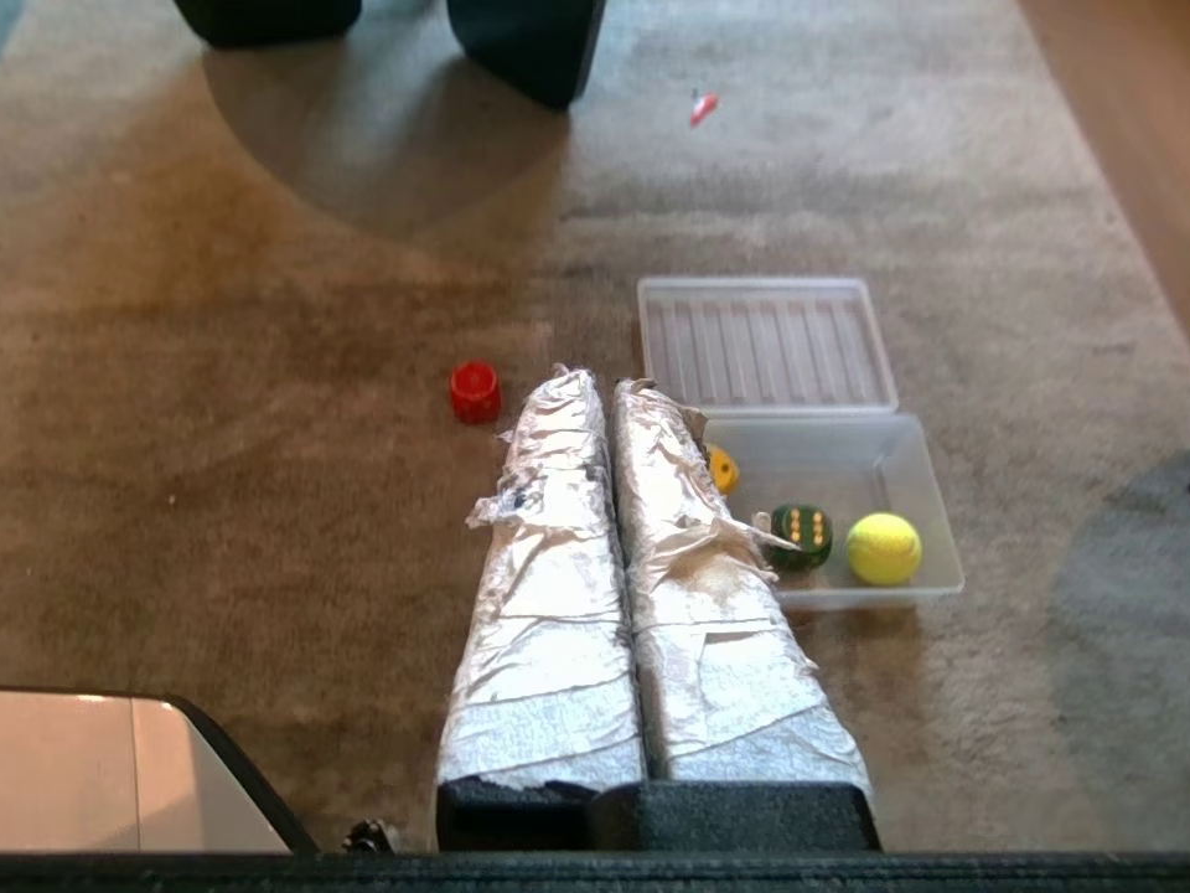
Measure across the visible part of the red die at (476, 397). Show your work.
Real span ≈ 6.8 cm
Edges: (476, 360), (476, 424)
Apparent span = 424 − 360 = 64 px
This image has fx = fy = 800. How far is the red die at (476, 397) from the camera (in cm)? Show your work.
Distance from the camera = focal length × real span ÷ apparent span = 800 × 6.8 ÷ 64 = 85.0 cm
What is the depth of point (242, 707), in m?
0.724
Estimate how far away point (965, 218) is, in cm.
102.0
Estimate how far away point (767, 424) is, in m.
0.817
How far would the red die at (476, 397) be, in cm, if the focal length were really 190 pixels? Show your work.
Distance from the camera = focal length × real span ÷ apparent span = 190 × 6.8 ÷ 64 = 20.2 cm
